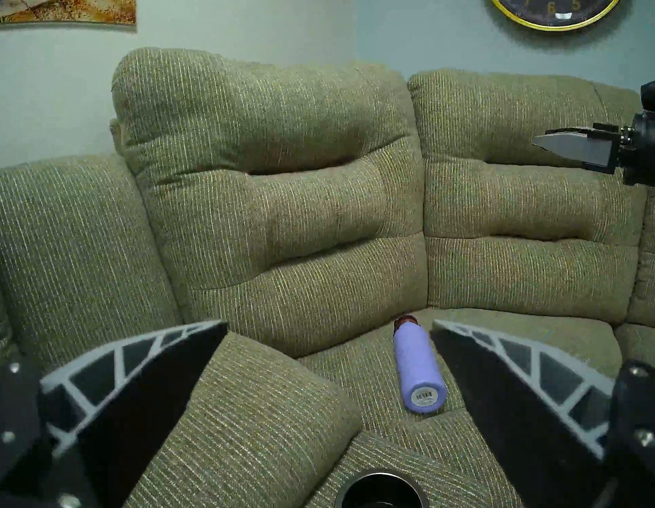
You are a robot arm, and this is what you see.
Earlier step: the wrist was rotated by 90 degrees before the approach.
what is distance of the spot at pixel 6,310 to the camera
(Unit: millimeters) Just the number.
410
What depth would a depth sensor at the camera report for the spot at pixel 517,3 in millimeters? Just the number.
1067
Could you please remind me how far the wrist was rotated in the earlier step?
90 degrees.
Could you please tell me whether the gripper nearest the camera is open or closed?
It is open.
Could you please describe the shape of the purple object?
The purple object is roughly cylindrical, like a bottle.
Does the camera see the spot at pixel 31,233 from a shorter distance than the spot at pixel 34,93? True or false?
true
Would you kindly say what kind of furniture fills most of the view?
A striped, cushioned sofa.
Quick one: depth of the spot seen at 430,480 in millimeters? Just the number.
384
